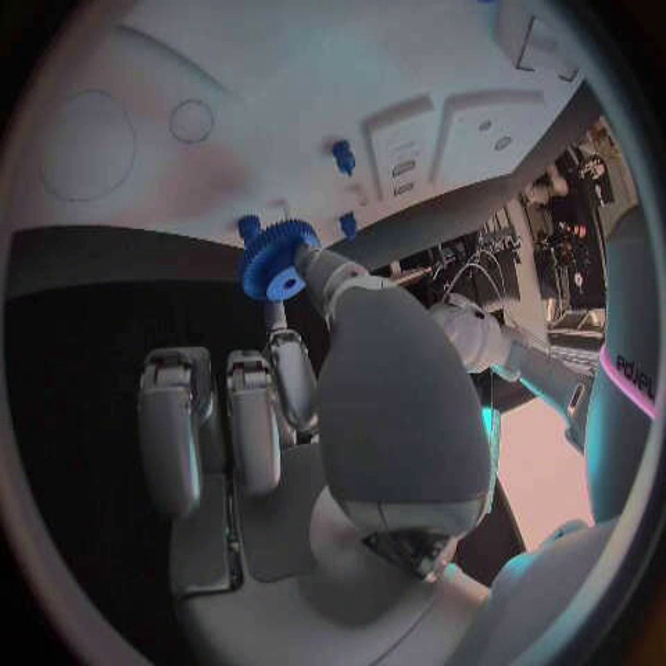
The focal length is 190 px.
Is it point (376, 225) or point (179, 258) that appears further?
point (376, 225)

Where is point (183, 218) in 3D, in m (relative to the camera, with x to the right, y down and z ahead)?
(-0.118, -0.075, 0.115)

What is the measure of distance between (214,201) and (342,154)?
103 millimetres

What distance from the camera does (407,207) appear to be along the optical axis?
240 millimetres

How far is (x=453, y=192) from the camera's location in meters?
0.216

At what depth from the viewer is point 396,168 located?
0.145 metres

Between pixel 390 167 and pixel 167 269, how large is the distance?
0.867 feet

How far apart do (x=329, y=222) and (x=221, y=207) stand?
0.460 feet

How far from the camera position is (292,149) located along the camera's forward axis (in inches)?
4.14

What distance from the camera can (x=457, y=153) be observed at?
5.11 inches

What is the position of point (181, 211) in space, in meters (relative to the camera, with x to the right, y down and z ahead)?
(-0.115, -0.076, 0.107)

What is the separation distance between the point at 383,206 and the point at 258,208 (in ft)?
0.533

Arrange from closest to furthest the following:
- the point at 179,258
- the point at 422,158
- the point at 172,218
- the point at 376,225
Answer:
the point at 172,218, the point at 422,158, the point at 179,258, the point at 376,225

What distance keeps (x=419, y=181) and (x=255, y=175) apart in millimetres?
177

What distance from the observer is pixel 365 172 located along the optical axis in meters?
0.152

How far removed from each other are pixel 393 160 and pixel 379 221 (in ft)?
0.470

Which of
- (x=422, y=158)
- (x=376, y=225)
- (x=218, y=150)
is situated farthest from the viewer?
(x=376, y=225)

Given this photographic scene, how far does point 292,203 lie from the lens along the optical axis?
0.165 meters

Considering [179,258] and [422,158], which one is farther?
[179,258]

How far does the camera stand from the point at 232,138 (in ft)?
0.257

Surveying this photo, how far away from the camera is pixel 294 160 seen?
11.6 centimetres

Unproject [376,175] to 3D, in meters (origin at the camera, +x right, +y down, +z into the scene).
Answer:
(0.048, -0.125, 0.156)
